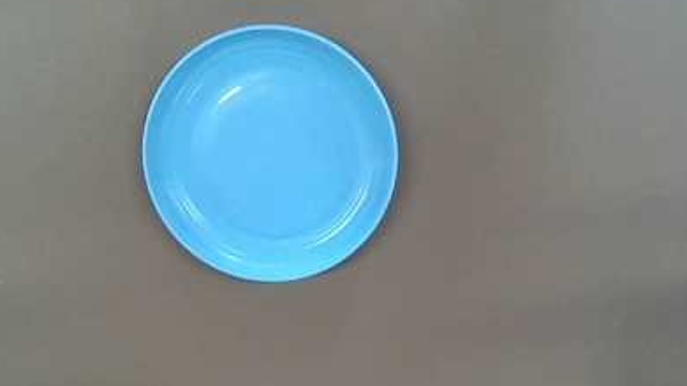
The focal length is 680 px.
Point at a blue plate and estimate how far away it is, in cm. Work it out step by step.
Location: (270, 152)
Opposite edges: (270, 25), (270, 281)
Size in pixels = 281 - 25 = 256 px
True size: about 20.1 cm
Distance from the camera = focal length * true size / size in pixels = 680 * 20.1 / 256 = 53.4 cm
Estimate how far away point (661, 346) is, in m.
0.582
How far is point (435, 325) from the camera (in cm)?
58.6
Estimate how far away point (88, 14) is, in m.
0.533
